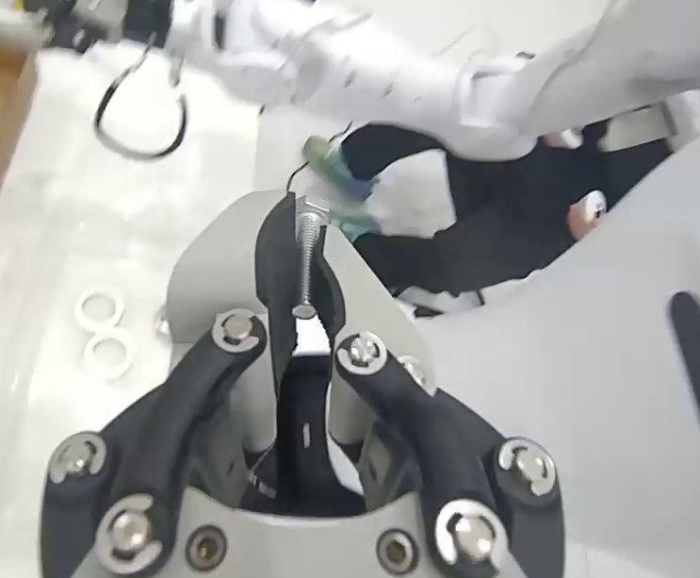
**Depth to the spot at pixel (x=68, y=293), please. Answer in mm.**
about 467 millimeters

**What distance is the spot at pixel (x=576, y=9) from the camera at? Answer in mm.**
about 3166 millimeters

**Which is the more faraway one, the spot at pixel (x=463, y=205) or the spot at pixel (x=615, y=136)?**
the spot at pixel (x=463, y=205)

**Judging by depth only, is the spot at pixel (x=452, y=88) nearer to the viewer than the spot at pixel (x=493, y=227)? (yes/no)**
yes

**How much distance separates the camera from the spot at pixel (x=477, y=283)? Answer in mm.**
about 1121 millimeters

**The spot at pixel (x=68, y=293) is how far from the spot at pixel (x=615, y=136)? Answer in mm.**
about 1098 millimeters

